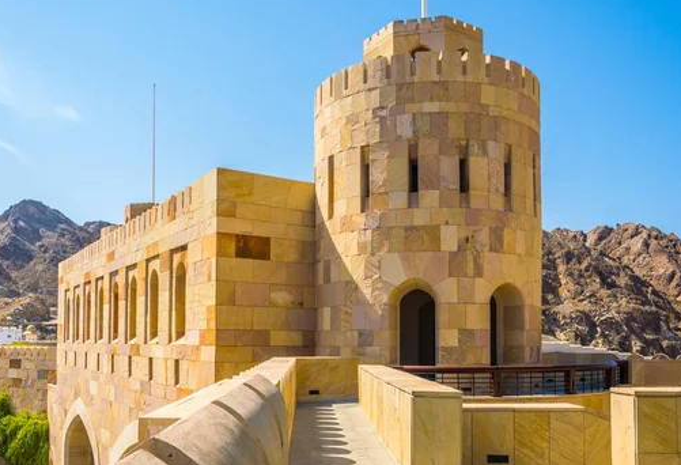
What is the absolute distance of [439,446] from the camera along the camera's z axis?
6.74m

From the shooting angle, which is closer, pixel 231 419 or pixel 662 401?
pixel 231 419

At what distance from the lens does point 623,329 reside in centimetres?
5779

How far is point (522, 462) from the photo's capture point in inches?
300

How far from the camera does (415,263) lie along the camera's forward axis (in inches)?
632

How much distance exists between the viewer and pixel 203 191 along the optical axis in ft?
57.3

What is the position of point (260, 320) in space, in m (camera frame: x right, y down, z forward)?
(-1.78, 1.94, 17.23)

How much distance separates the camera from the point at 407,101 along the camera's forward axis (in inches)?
648

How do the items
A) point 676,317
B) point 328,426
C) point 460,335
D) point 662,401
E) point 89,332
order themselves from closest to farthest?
point 662,401 < point 328,426 < point 460,335 < point 89,332 < point 676,317

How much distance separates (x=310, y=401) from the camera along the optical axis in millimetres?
13445

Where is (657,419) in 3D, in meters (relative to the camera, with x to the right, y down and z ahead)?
(2.76, 1.63, 6.81)

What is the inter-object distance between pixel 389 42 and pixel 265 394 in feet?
45.3

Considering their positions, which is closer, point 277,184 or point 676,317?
point 277,184

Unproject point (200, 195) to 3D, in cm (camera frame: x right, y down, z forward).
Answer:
(-318, -85, 1763)

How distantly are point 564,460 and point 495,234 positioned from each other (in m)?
9.02

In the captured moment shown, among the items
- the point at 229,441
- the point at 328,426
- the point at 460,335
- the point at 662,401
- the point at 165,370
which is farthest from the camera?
the point at 165,370

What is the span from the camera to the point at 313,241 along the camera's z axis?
60.2ft

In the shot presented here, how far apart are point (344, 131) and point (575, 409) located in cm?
1051

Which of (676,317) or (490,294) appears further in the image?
(676,317)

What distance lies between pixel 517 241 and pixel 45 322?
59.0 meters

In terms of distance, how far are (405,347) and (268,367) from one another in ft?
32.0

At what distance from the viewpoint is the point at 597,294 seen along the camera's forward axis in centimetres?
6499

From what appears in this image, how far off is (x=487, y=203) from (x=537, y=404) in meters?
8.65
